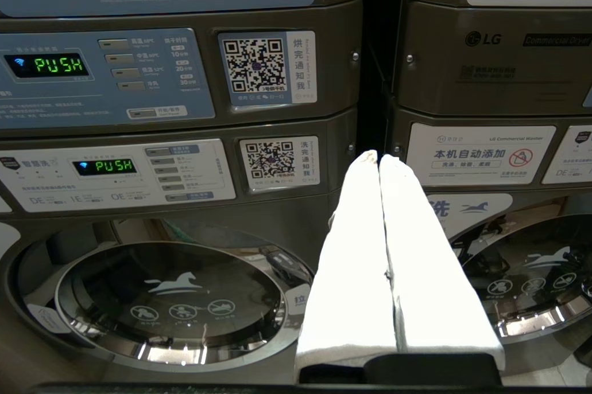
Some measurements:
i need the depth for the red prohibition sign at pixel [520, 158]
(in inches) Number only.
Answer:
21.2
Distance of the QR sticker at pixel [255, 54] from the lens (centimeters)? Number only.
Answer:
40.6
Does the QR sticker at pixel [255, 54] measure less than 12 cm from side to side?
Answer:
yes
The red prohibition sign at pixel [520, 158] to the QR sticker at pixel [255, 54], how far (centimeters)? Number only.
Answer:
38.9
